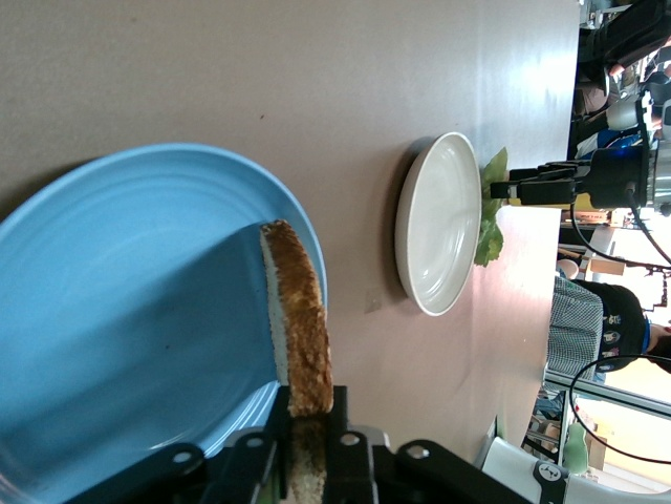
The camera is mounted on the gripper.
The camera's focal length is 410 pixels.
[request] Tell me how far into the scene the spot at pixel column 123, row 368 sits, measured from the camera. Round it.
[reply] The depth is 7 in.
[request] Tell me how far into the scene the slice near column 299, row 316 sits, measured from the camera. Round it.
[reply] The depth is 5 in.
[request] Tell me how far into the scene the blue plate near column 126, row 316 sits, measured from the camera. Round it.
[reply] The depth is 7 in.
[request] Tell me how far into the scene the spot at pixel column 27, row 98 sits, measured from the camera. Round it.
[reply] The depth is 6 in.
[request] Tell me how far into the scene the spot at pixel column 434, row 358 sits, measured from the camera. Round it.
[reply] The depth is 21 in.
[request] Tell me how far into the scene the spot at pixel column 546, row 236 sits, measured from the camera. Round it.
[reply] The depth is 44 in.
